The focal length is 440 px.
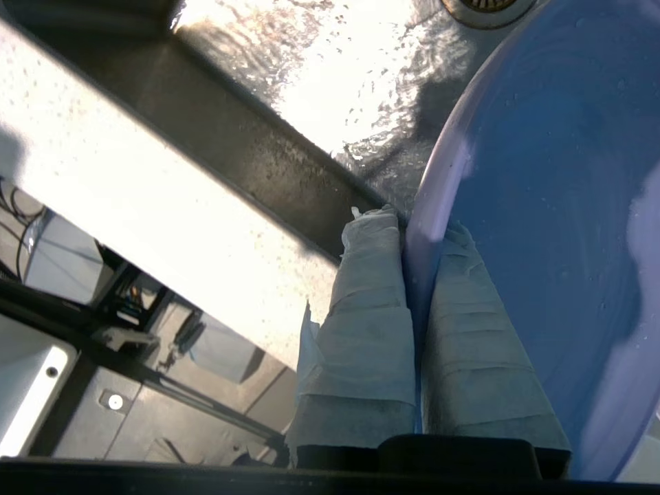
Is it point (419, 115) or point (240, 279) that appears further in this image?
point (419, 115)

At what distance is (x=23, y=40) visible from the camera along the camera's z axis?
1.015 ft

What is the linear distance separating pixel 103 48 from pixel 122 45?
0.035 m

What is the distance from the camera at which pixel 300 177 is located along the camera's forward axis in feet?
1.431

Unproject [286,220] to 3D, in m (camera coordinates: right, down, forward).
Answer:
(-0.033, -0.021, 0.341)

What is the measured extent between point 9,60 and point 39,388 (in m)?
0.317

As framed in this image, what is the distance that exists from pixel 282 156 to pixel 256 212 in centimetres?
13.6

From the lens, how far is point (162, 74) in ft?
1.351

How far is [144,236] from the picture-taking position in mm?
353

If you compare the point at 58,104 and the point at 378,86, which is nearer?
the point at 58,104

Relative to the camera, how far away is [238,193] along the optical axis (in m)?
0.333

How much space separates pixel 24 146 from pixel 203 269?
15.2cm

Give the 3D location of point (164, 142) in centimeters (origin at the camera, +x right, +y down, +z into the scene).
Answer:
(-11.7, -7.4, 32.4)

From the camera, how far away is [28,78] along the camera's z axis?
0.317 metres

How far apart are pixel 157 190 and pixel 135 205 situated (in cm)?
2.2

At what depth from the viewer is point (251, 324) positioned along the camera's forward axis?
1.216 ft

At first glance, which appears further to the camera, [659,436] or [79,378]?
[79,378]

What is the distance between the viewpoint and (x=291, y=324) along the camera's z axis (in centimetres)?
36.6

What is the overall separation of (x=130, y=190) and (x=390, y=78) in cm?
30.6

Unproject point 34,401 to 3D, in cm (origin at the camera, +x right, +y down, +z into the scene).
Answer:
(-29.3, 15.3, 46.2)

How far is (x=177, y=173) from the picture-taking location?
1.087 feet
